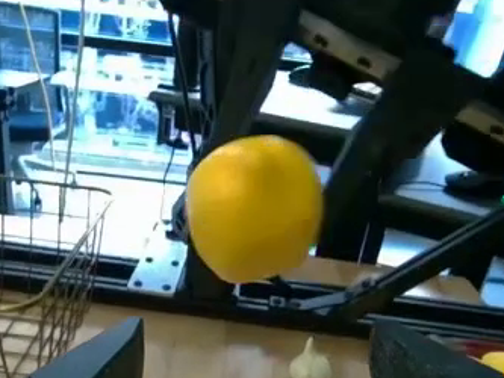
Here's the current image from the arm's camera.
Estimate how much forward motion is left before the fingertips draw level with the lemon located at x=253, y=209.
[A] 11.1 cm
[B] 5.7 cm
B
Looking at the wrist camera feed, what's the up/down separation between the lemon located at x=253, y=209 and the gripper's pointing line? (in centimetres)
1.5 cm up
